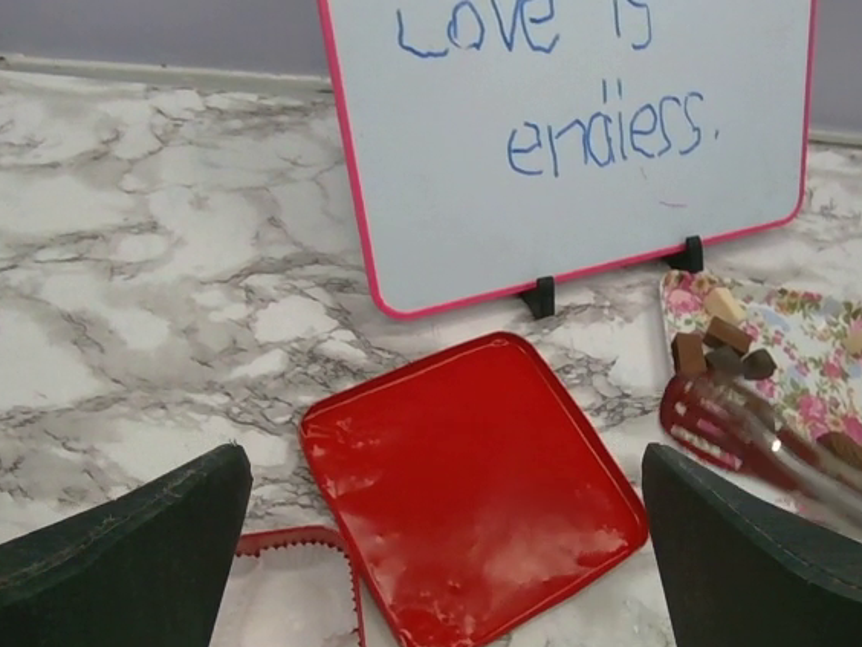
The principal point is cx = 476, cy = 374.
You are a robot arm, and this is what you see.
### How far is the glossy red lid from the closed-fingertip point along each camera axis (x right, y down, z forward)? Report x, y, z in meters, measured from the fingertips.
[0.014, 0.065, 0.283]

